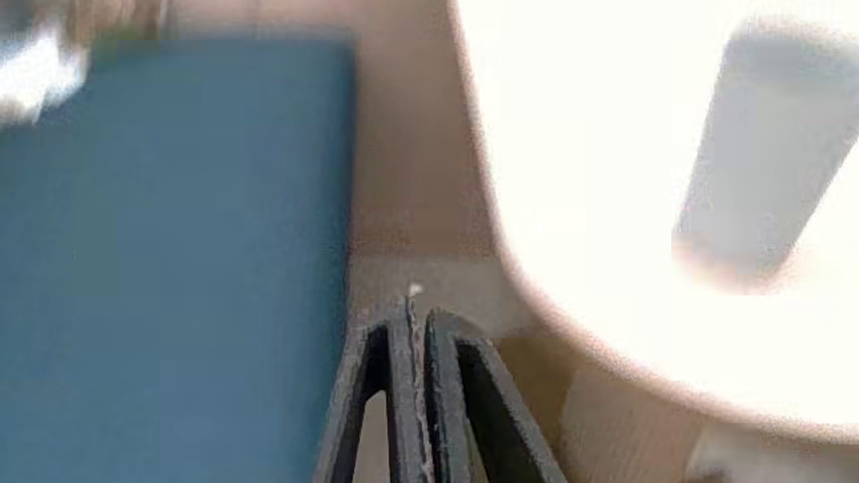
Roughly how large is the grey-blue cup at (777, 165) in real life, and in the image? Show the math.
Actual size ~ 11.9 cm
Edge pixels: (747, 271), (815, 33)
Size in the image = sqrt((815 - 747)**2 + (271 - 33)**2) = 248 px
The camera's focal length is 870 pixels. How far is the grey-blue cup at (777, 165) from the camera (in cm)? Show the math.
Depth = focal length * actual size / size in the image = 870 * 11.9 / 248 = 41.7 cm
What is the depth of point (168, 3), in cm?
141.2
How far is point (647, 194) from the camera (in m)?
0.51
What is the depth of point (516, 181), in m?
0.51
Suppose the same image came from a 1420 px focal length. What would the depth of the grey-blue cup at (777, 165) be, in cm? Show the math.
Depth = focal length * actual size / size in the image = 1420 * 11.9 / 248 = 68.1 cm
